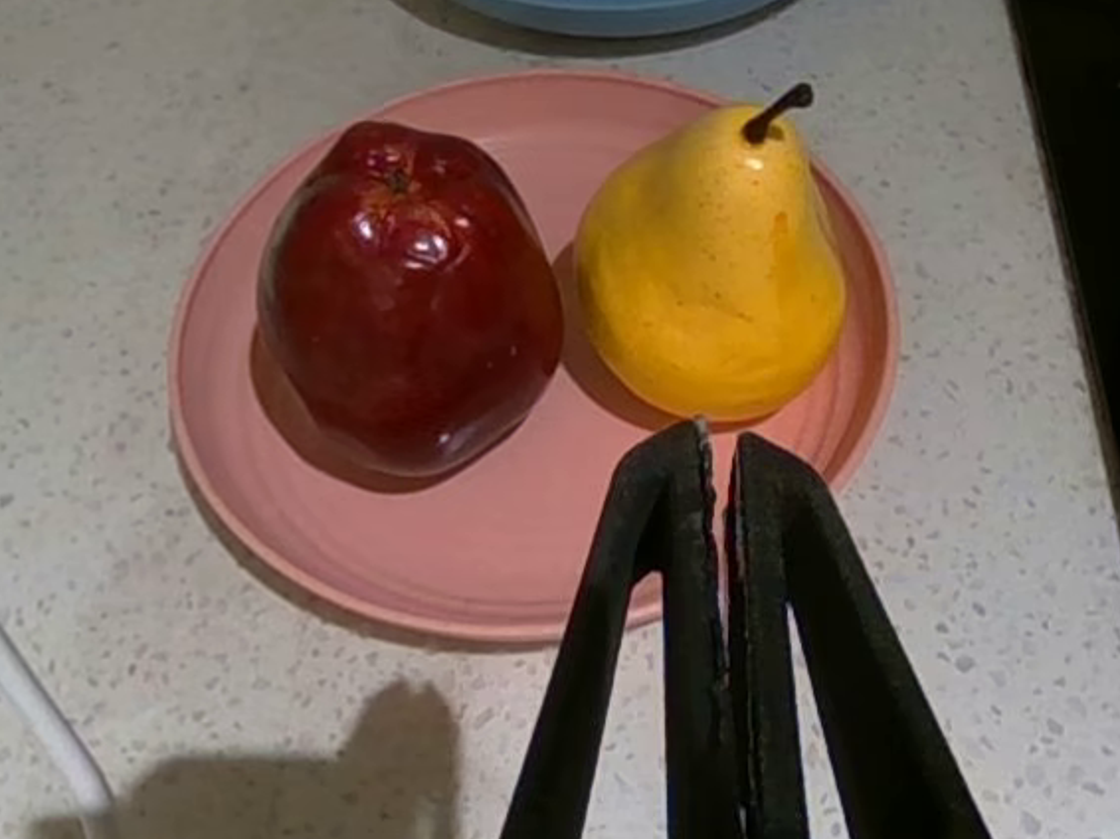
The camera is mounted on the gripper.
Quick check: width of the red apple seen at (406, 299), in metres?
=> 0.068 m or so.
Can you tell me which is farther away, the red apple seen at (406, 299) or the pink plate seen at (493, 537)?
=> The pink plate, it's more distant.
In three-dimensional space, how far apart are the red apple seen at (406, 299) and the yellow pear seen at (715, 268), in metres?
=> Best guess: 0.071 m.
